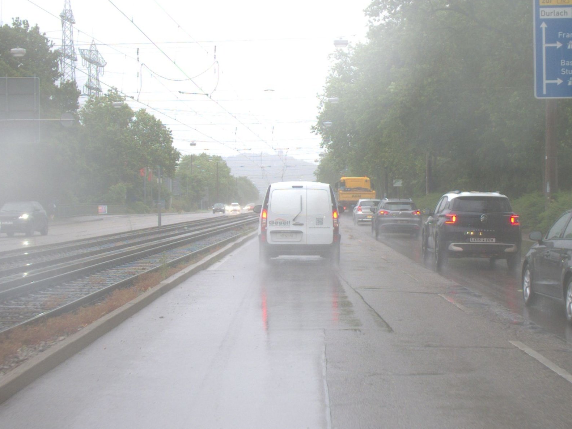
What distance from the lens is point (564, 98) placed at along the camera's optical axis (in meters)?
38.8

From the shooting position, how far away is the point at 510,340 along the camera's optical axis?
1326cm

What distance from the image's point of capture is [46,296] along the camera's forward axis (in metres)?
21.1

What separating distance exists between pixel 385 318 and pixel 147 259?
58.8 feet

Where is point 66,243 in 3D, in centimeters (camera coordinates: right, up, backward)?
(-765, -103, -4332)

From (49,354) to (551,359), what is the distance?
483cm

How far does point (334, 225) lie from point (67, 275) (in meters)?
5.72

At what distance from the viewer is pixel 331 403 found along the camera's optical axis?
918 centimetres

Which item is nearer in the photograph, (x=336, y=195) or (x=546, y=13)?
(x=336, y=195)

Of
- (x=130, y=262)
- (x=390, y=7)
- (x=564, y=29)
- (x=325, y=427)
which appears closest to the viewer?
(x=325, y=427)

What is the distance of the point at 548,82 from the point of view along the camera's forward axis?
3891cm

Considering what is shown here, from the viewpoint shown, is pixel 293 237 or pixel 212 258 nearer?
pixel 293 237

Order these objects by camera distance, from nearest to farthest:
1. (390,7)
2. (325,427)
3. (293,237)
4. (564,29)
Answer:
(325,427)
(293,237)
(564,29)
(390,7)

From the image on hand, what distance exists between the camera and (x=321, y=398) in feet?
30.6

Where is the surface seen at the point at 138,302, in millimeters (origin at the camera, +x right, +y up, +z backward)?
(-2050, -1225, -17308)

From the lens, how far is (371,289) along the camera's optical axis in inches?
793

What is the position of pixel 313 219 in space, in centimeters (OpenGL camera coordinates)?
(55, -10, -2545)

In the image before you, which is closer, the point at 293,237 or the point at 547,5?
the point at 293,237

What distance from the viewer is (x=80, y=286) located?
76.1ft

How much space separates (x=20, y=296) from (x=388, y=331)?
320 inches

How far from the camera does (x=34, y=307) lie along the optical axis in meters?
18.8

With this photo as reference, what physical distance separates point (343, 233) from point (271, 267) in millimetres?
1628

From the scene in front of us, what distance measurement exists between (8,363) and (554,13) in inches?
1200
